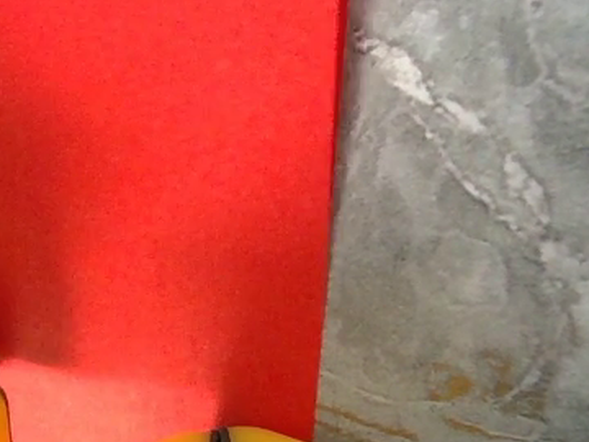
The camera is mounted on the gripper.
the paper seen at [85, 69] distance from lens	88 millimetres
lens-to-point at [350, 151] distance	78 millimetres
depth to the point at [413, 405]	81 millimetres
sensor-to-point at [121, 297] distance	94 millimetres
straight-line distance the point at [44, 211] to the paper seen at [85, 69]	24 millimetres
